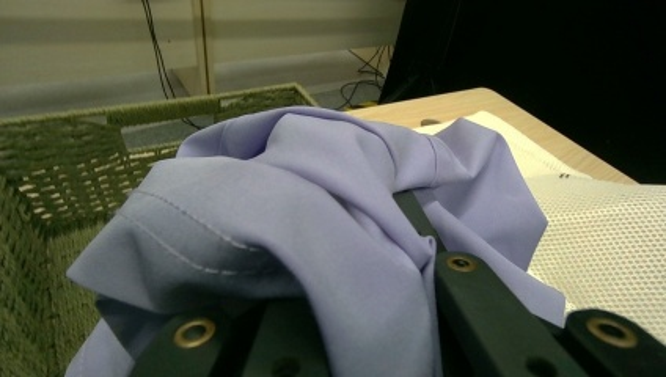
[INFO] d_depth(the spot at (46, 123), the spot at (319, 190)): 17 centimeters
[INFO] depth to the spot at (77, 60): 110 centimeters
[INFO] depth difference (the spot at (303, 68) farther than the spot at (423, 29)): 28 centimeters
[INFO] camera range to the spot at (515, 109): 68 centimeters
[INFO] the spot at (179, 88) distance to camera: 136 centimeters
